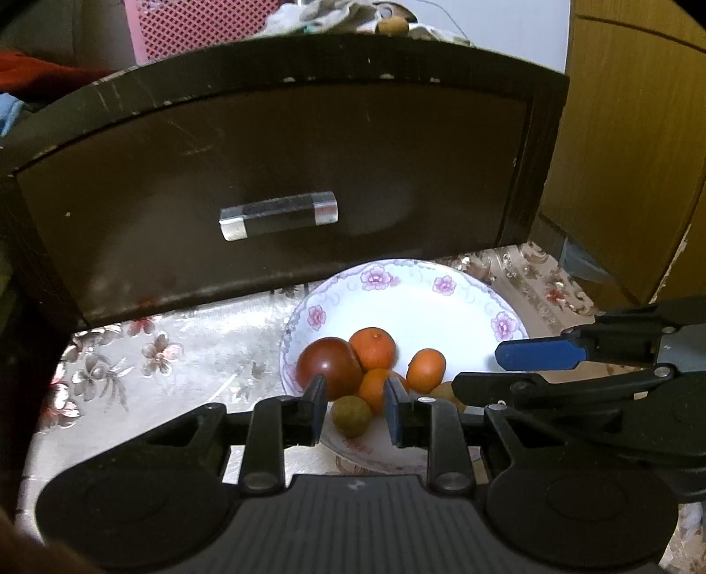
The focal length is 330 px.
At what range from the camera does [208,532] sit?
4.2 cm

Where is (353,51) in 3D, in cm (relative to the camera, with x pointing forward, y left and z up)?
(17.1, 0.1, 17.0)

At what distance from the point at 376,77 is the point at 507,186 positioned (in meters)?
0.17

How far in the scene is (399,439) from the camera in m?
0.10

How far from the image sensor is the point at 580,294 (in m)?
0.29

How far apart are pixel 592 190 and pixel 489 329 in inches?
26.42

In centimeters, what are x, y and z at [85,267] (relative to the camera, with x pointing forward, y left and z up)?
(21.8, 23.9, 3.5)

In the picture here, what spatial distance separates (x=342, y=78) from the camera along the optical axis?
18.4 cm

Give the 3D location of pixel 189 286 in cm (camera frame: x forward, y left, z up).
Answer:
(26.8, 14.9, 1.8)

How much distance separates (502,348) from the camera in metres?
0.18

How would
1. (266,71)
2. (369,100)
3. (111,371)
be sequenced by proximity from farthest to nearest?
(111,371)
(369,100)
(266,71)

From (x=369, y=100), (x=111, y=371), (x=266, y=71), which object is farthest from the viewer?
(x=111, y=371)

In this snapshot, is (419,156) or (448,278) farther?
(448,278)

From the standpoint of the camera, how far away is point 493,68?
0.19 meters

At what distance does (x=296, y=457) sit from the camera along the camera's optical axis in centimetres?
20.0

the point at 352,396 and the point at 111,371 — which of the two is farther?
the point at 111,371

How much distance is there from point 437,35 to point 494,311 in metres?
0.28

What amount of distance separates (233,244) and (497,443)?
24.1 centimetres

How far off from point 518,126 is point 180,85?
274 millimetres

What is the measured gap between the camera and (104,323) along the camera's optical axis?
0.847ft

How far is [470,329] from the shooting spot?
0.26 meters

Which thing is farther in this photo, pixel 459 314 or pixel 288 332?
pixel 459 314

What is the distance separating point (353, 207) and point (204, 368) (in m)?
0.18
